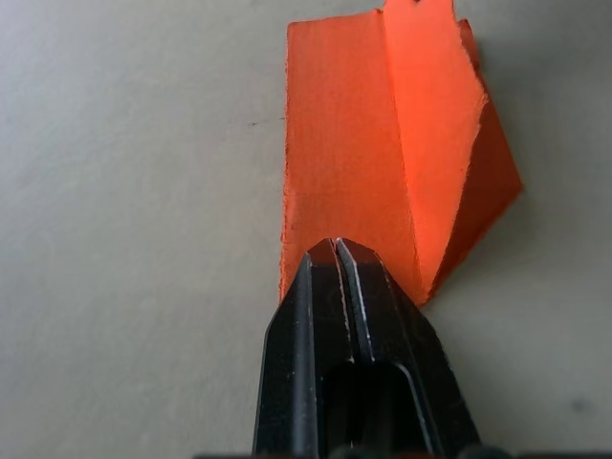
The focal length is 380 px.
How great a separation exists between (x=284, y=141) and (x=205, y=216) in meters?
0.036

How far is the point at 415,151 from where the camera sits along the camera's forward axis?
0.108 meters

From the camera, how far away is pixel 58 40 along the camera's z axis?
0.155m

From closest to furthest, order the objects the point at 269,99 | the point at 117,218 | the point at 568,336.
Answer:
the point at 568,336 < the point at 117,218 < the point at 269,99

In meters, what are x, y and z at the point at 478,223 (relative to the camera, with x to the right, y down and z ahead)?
(0.045, -0.001, 0.098)

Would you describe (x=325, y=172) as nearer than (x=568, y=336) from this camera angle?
No

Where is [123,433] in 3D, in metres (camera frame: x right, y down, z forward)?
(-0.041, 0.046, 0.083)

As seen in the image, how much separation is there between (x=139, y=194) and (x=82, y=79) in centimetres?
6.4

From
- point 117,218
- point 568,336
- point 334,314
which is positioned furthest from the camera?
point 117,218

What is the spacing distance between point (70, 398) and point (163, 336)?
0.081 ft

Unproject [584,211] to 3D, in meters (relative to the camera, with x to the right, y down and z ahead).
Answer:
(0.077, -0.004, 0.102)

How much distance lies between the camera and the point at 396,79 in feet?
0.414

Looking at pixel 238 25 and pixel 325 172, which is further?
pixel 238 25

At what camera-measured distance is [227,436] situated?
0.268 ft

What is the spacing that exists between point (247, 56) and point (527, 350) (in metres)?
0.133

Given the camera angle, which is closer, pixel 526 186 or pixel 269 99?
pixel 526 186

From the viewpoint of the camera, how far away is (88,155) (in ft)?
0.408

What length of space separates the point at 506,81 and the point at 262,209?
96mm

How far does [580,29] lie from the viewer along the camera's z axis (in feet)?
0.457

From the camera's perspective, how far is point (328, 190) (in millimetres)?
110

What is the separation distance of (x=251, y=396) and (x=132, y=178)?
77mm

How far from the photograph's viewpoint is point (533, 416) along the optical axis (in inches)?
3.14

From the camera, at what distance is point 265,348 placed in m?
0.064
